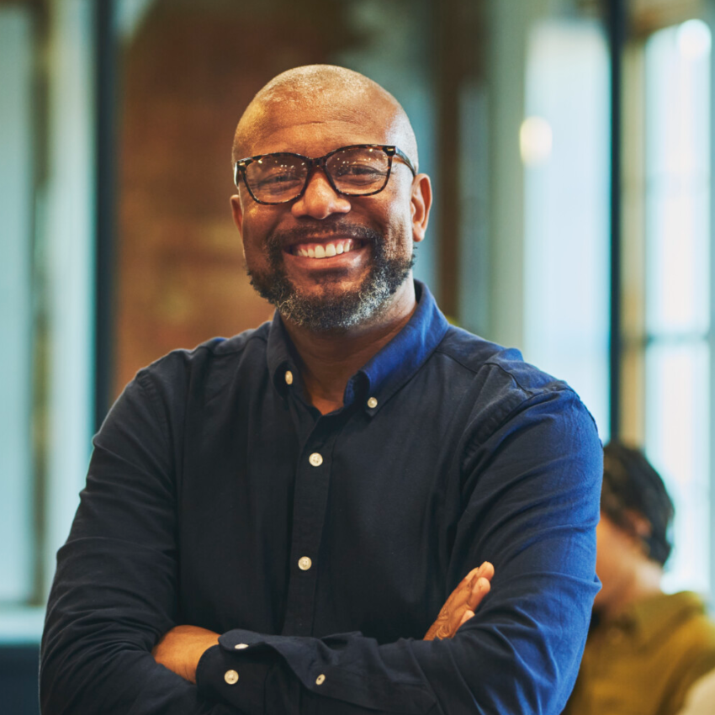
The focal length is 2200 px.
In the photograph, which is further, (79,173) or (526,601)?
(79,173)

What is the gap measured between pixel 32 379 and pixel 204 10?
1696 mm

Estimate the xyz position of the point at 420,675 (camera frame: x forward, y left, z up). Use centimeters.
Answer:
(221, -6, -32)

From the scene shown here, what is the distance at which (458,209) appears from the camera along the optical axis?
9.11 metres

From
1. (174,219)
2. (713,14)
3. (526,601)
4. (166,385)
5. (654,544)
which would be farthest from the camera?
(174,219)

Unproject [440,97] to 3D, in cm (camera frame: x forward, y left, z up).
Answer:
(914, -34, 108)

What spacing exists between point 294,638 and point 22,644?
5019mm

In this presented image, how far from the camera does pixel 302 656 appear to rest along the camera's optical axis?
88.8 inches

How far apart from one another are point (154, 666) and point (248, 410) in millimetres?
443

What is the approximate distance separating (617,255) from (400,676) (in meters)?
5.69

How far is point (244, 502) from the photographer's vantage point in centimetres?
265

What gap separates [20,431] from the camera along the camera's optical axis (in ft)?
27.2

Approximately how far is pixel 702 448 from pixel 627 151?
49.1 inches

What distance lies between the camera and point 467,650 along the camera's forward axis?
7.26 feet

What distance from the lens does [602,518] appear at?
4361 millimetres

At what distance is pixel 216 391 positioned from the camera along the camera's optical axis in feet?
9.20

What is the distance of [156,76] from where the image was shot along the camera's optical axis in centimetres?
881

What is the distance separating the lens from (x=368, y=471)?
2.56 meters

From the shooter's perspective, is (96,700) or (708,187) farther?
(708,187)

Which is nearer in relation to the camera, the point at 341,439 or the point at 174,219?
the point at 341,439

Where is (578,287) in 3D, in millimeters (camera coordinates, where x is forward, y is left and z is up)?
(8646, -867, 276)

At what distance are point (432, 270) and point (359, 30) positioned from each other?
1046 mm

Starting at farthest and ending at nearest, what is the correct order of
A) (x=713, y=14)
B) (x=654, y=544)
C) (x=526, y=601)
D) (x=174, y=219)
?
(x=174, y=219)
(x=713, y=14)
(x=654, y=544)
(x=526, y=601)
